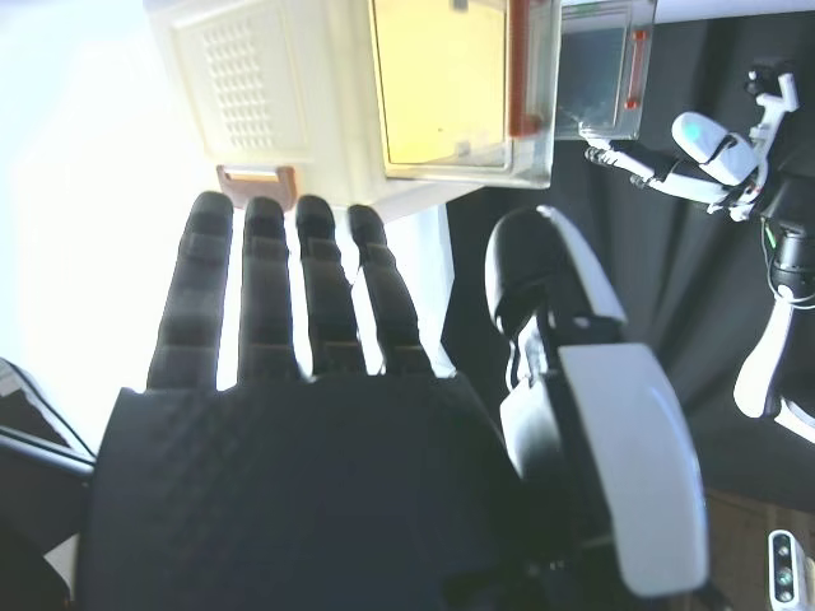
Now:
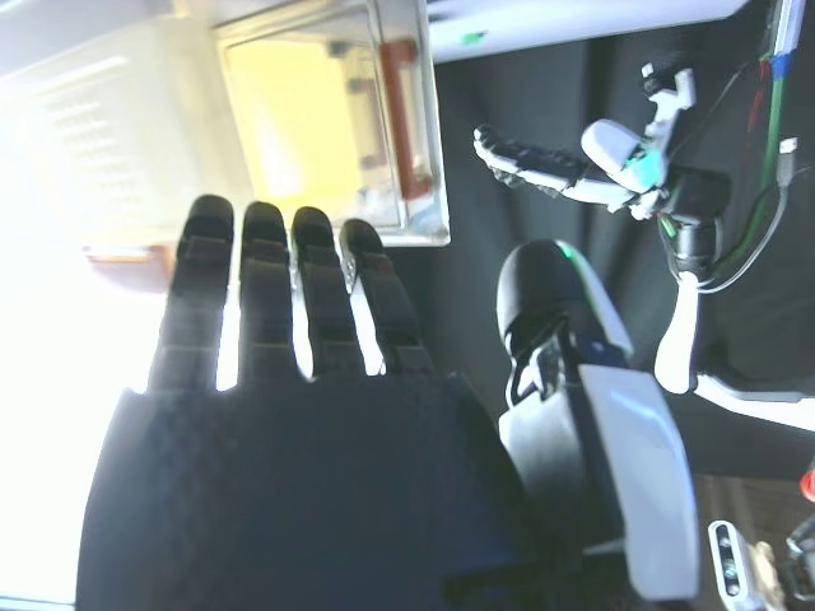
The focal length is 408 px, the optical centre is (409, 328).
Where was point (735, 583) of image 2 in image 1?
[788, 590]
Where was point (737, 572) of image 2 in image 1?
[793, 580]
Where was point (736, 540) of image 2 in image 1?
[795, 550]
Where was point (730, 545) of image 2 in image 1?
[789, 554]
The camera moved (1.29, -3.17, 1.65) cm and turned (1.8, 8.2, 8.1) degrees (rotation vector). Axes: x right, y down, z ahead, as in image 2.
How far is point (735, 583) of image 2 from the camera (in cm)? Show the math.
Same point in image 1: (788, 590)
Lens distortion: too large to triangulate
Depth ≈ 31.0 cm
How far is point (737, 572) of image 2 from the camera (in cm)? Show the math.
Same point in image 1: (793, 580)
Lens distortion: too large to triangulate
Depth ≈ 31.3 cm
